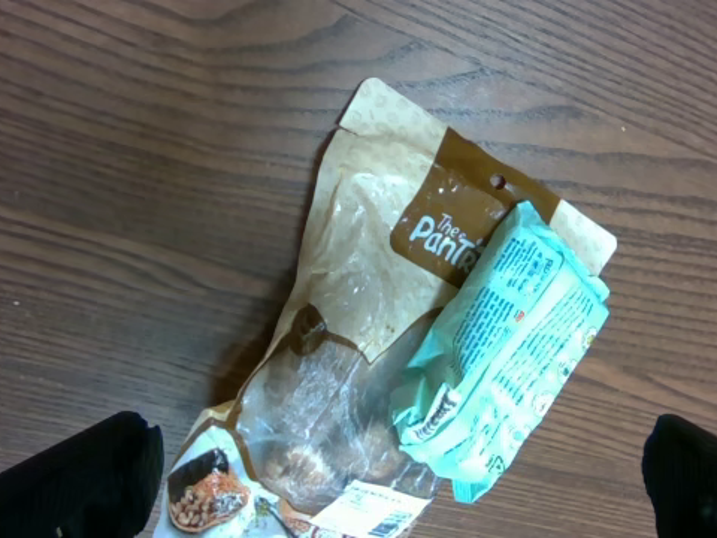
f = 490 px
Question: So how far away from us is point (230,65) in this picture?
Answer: Around 207mm.

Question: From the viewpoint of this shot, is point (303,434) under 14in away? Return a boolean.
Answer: True

